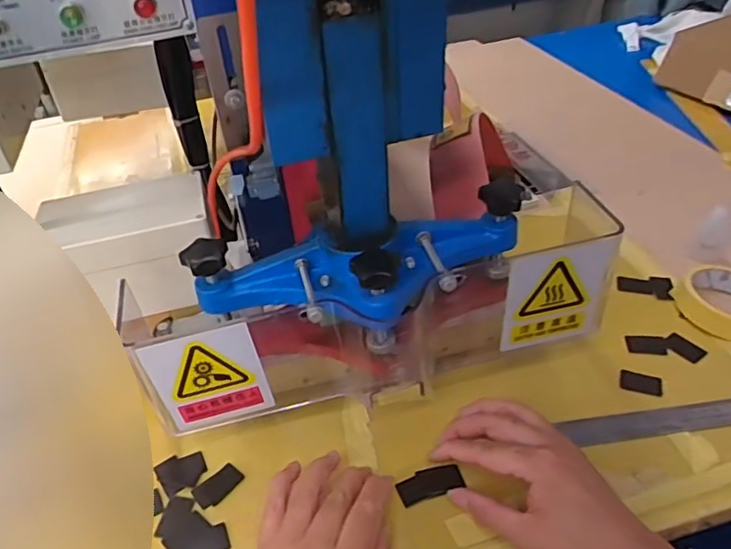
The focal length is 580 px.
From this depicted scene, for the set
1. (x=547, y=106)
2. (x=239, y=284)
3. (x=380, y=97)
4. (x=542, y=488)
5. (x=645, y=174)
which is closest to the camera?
(x=380, y=97)

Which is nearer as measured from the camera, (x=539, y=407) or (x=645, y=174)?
(x=539, y=407)

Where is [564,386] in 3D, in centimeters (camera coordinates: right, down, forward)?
(18.6, 10.5, 54.8)

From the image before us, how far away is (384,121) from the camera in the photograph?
1.249 ft

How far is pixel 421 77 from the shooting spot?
37.3cm

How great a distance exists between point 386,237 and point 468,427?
6.80 inches

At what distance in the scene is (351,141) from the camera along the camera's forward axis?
0.382 meters

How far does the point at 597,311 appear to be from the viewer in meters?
0.494

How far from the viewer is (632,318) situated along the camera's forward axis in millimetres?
598

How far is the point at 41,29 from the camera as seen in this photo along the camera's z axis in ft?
1.587

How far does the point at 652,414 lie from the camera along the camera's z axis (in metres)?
0.513

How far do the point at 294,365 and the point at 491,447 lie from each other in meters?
0.190

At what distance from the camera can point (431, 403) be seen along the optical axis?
1.788 ft

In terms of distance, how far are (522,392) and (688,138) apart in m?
0.587

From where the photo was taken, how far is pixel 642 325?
59.6 cm

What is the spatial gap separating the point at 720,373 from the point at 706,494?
0.424 ft

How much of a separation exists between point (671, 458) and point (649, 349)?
0.427ft

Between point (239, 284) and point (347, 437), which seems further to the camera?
point (347, 437)

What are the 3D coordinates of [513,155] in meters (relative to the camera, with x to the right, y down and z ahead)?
(0.205, -0.166, 0.814)

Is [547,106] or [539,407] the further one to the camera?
[547,106]

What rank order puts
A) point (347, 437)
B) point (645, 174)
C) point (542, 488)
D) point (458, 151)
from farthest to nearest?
point (645, 174) → point (458, 151) → point (347, 437) → point (542, 488)

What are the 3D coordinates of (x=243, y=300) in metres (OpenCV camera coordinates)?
(-0.097, 0.021, 0.454)

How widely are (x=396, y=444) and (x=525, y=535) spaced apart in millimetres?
144
